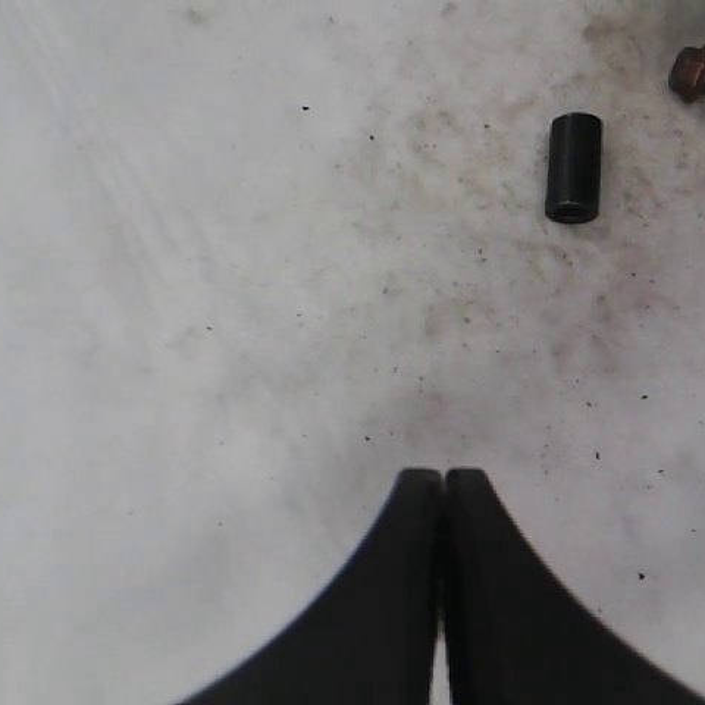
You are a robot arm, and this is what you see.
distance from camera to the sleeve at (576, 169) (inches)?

9.5in

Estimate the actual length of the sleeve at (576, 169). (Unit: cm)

3.7cm

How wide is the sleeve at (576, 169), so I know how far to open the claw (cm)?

1.7cm

